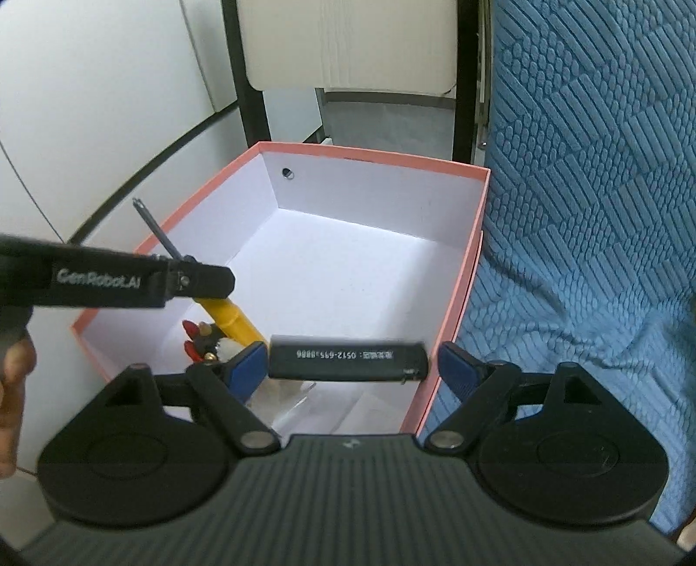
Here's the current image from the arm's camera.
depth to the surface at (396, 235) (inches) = 16
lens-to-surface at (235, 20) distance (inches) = 13
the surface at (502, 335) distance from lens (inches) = 14
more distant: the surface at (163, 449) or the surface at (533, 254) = surface at (533, 254)
